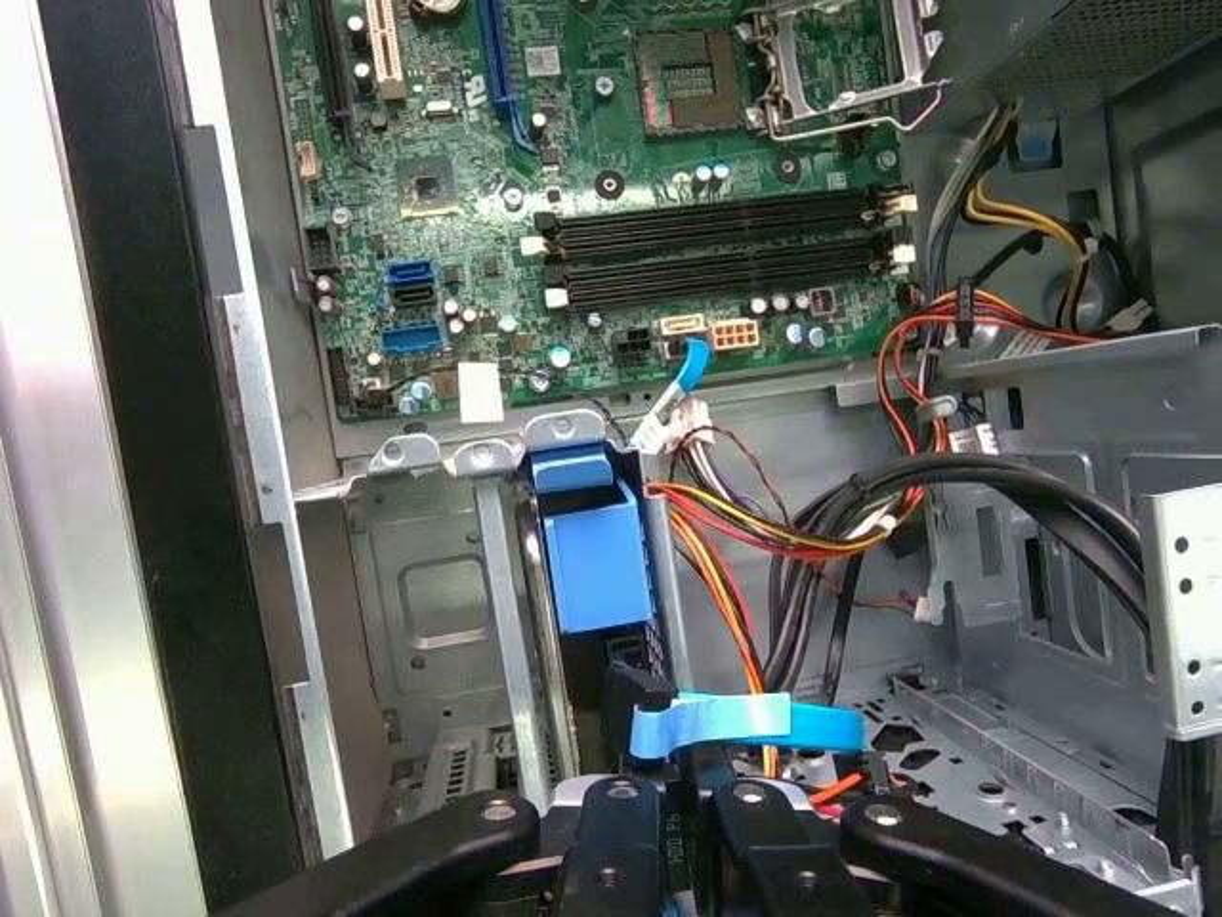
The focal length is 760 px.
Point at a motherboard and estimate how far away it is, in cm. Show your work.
Pixel: (554, 195)
Edges: (302, 213), (896, 148)
Size in the image = √((896 − 302)² + (213 − 148)²) = 598 px
True size ≈ 24.8 cm
Distance = focal length × true size ÷ size in the image = 760 × 24.8 ÷ 598 = 31.5 cm
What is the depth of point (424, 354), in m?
0.299
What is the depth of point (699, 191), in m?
0.312
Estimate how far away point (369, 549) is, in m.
0.315
